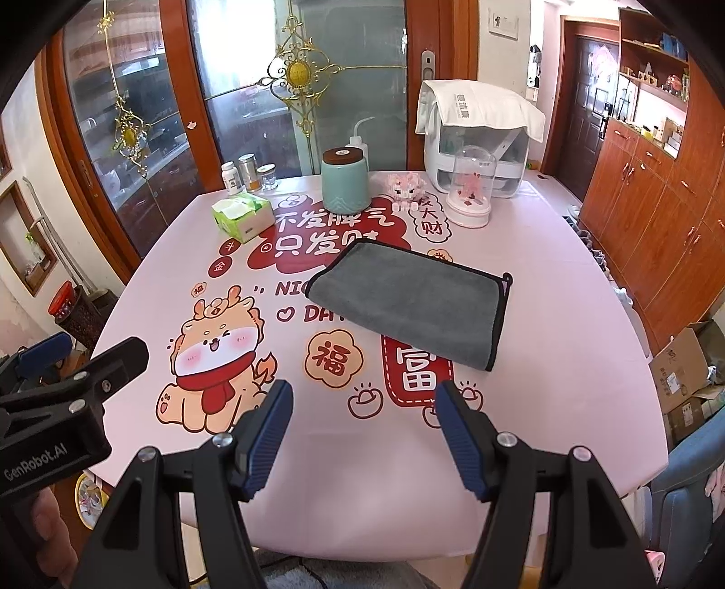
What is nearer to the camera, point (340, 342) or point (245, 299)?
point (340, 342)

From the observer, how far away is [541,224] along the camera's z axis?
56.6 cm

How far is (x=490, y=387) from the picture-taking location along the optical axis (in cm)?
33.5

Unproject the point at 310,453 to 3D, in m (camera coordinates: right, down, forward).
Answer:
(-0.064, 0.170, 0.298)

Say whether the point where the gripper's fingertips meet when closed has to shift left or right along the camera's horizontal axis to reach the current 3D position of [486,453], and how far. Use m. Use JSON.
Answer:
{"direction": "right", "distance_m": 0.036}

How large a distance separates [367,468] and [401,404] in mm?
92

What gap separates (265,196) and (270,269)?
329 mm

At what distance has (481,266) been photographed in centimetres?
47.8

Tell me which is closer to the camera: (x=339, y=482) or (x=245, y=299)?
(x=339, y=482)

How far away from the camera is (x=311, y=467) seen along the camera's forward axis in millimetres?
287

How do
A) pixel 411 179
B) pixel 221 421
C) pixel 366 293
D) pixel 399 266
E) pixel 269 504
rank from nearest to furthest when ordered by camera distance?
pixel 269 504, pixel 221 421, pixel 366 293, pixel 399 266, pixel 411 179

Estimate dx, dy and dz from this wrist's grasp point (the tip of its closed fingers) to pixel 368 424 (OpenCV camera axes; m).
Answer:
(0.005, 0.102, 0.190)

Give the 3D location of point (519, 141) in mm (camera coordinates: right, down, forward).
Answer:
(380, -414, 497)

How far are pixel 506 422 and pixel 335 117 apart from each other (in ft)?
2.745

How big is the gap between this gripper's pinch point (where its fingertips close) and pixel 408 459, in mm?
216

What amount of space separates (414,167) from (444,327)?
607mm

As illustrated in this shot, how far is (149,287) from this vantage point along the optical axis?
506 mm

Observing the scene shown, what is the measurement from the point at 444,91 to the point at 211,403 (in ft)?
2.422

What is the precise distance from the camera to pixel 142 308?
46.7cm

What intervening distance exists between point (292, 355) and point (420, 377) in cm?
18.1

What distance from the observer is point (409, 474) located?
0.277m

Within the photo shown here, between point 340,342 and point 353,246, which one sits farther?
point 353,246

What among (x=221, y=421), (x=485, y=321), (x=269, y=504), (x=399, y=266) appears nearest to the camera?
(x=269, y=504)

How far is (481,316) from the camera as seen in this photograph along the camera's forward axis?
392mm

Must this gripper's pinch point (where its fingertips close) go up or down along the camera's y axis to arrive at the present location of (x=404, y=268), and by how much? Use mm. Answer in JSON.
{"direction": "up", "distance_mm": 111}

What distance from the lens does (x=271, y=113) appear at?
62.9 cm

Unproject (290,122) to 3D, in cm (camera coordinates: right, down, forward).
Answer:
(-21.6, -56.1, 65.9)
